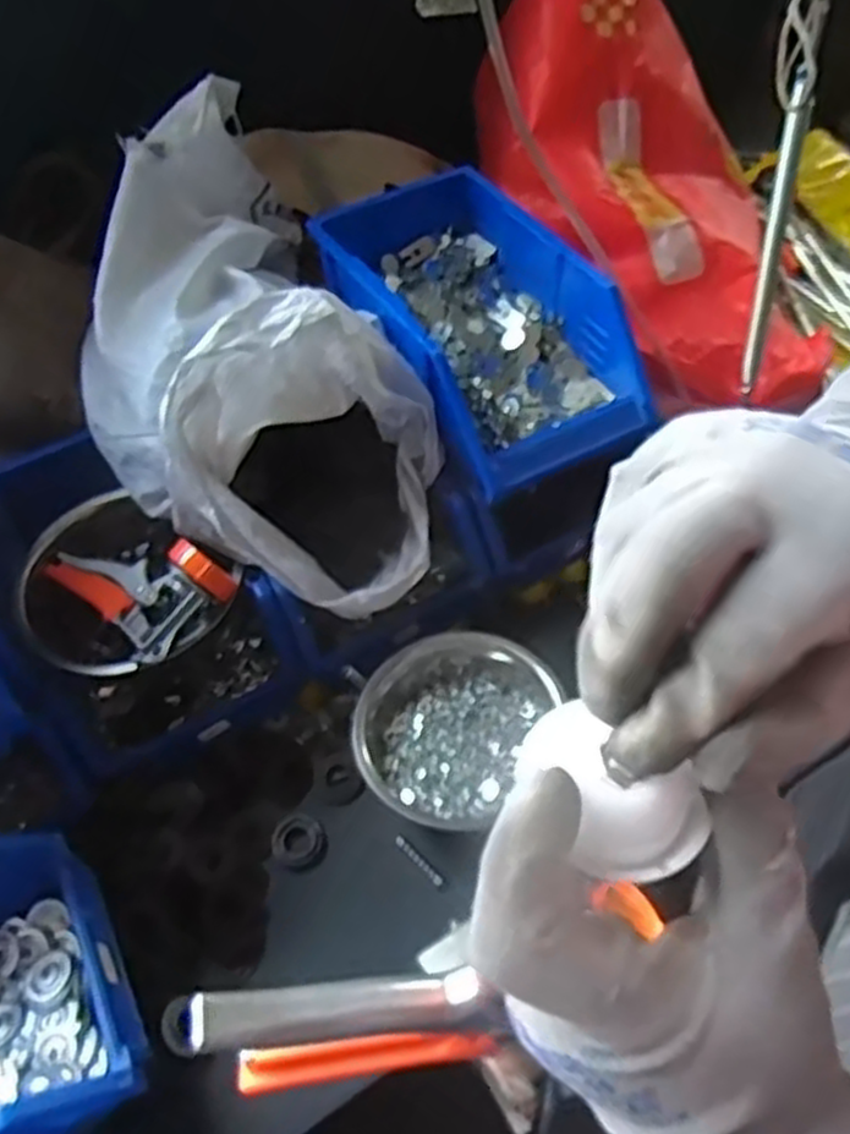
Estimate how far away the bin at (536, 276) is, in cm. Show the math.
Edge pixels: (408, 183), (607, 452)
Real span ≈ 34.0 cm
Span in pixels = √((607 - 408)² + (452 - 183)²) = 335 px
Focal length ≈ 880 px
Distance from the camera = focal length × real span / span in pixels = 880 × 34.0 / 335 = 89.3 cm
